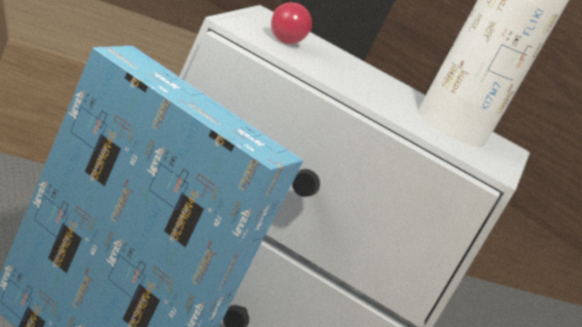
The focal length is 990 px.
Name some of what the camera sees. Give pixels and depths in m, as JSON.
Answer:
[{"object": "ball", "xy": [291, 23], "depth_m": 1.005}, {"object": "box", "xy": [139, 226], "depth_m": 0.889}]

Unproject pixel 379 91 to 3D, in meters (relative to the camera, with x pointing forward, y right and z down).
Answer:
(1.028, 0.091, -0.074)

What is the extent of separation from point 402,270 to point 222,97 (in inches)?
9.55

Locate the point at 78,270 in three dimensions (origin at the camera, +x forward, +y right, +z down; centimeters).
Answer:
(92.8, -20.0, 10.1)

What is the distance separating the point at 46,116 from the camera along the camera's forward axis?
2.162 m

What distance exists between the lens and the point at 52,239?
3.076ft

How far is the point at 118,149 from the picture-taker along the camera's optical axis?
889 mm

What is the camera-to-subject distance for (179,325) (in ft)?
2.896

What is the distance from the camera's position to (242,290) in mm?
1023

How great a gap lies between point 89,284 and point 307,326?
228mm

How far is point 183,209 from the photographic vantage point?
0.865 meters

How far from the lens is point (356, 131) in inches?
37.34

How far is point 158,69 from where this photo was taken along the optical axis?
914mm

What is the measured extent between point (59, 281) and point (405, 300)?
0.333m
